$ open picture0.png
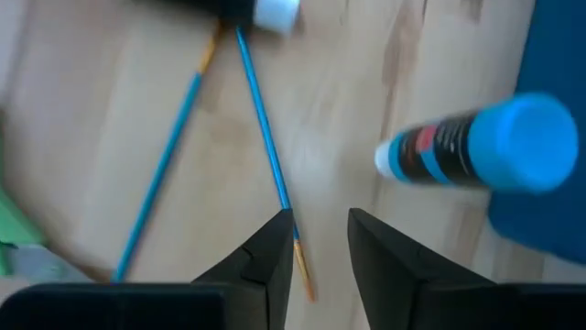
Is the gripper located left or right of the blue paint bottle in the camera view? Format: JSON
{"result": "left"}

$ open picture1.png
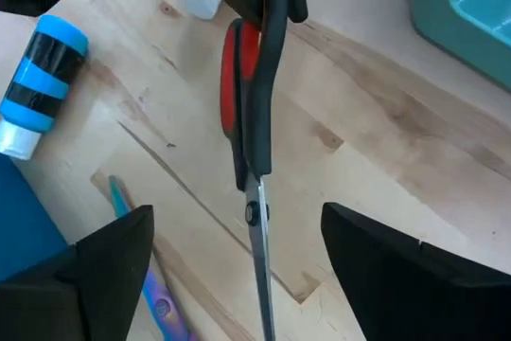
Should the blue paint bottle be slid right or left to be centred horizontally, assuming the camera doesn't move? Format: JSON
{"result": "right"}

